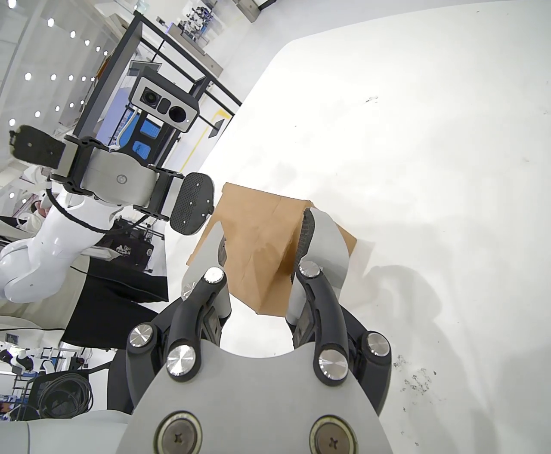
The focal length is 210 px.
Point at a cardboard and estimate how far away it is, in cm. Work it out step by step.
Location: (261, 224)
Opposite edges: (234, 295), (261, 191)
Size in pixels = √((261 - 234)² + (295 - 191)²) = 107 px
True size ≈ 7.6 cm
Distance = focal length × true size / size in pixels = 210 × 7.6 / 107 = 14.9 cm
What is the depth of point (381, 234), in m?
0.167
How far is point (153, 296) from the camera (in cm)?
89.1
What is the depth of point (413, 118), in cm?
18.2
